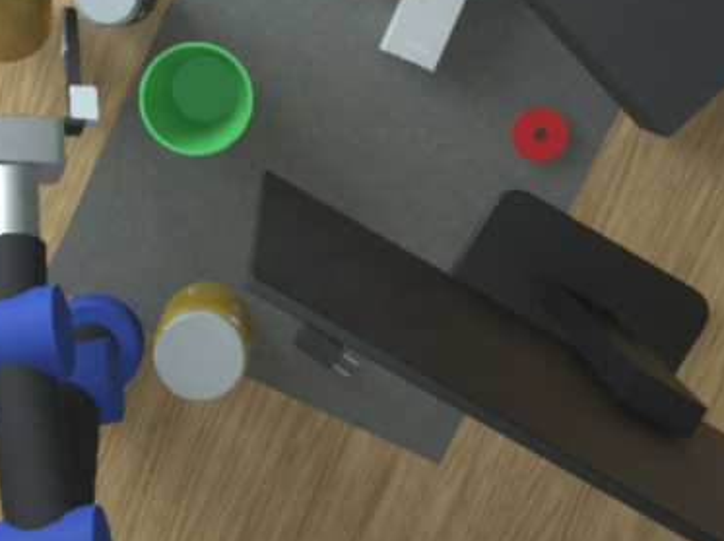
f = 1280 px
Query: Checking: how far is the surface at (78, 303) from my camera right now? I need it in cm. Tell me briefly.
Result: Around 110.2 centimeters.
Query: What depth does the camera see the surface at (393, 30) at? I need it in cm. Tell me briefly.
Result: Roughly 106.1 centimeters.
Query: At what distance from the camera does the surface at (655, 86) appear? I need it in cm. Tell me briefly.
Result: 103.5 centimeters.
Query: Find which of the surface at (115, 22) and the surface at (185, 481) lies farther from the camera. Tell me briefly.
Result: Farther: the surface at (185, 481)
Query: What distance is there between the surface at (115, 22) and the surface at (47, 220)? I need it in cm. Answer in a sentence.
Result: It comes to 23.6 centimeters.
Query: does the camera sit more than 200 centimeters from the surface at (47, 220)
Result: no
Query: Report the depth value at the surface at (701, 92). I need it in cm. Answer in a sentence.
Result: That's 103.8 centimeters.
